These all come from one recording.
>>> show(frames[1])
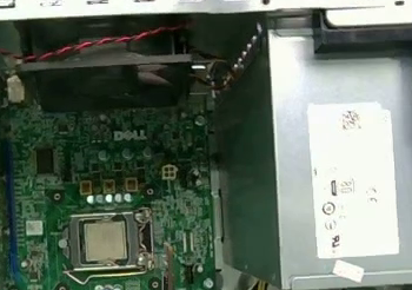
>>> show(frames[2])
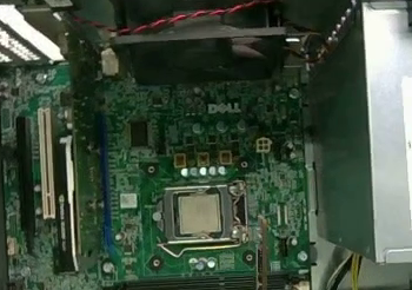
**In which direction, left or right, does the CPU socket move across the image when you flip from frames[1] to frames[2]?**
right

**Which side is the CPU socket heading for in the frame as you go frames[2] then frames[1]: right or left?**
left

